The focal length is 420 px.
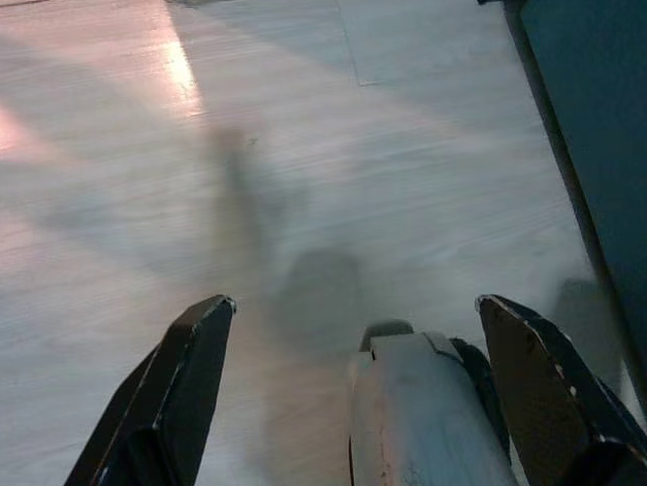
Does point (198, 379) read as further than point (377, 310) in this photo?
No

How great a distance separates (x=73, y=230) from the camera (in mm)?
529

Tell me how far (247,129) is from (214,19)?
18.7 cm

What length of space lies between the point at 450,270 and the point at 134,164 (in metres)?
0.433

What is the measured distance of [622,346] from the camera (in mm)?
528

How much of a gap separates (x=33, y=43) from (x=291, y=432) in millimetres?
627

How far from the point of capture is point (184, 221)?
53.9 cm

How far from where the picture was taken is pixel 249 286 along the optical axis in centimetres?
52.2

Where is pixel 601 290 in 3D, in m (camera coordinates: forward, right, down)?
(0.540, 0.361, 0.062)

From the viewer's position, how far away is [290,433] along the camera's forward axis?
47.9cm

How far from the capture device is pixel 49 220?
1.743ft

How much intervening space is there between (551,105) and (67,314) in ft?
2.323

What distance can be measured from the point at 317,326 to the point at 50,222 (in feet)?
1.184

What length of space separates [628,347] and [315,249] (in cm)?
42.0

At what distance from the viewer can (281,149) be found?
56.6 cm

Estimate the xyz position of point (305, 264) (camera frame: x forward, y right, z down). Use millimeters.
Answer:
(532, -22, 27)

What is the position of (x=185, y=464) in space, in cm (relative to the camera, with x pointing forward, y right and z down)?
(7.5, -2.5, 4.0)

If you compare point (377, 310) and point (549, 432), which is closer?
point (549, 432)

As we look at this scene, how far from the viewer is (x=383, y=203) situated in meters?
0.552

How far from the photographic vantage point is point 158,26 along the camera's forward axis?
607mm

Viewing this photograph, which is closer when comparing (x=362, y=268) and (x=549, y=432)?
(x=549, y=432)
